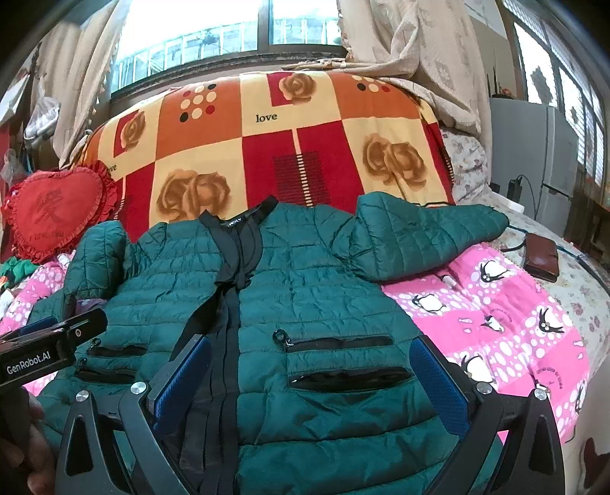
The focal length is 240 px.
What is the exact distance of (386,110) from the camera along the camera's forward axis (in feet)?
1.747

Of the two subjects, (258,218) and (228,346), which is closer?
(228,346)

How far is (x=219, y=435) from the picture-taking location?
13.6cm

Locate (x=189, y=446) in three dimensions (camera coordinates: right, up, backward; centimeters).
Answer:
(-8.8, -13.2, -12.3)

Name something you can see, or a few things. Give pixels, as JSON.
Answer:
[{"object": "curtained window", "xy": [228, 30]}, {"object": "pink penguin-print quilt", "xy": [511, 324]}]

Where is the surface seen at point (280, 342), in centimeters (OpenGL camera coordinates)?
(-2.7, -7.2, -22.8)

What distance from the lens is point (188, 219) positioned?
1.672ft

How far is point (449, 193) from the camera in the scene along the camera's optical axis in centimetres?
52.2

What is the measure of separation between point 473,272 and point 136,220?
78.6cm

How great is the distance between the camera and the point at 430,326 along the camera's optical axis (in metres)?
0.283

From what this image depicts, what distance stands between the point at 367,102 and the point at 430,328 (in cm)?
61.1

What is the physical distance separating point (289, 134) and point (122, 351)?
573 millimetres

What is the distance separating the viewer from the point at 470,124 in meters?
0.548

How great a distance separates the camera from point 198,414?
149 millimetres

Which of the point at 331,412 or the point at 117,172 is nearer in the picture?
the point at 331,412

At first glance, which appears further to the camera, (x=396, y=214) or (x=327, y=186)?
(x=327, y=186)

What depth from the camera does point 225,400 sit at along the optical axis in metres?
0.166

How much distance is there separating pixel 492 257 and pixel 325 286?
320 mm
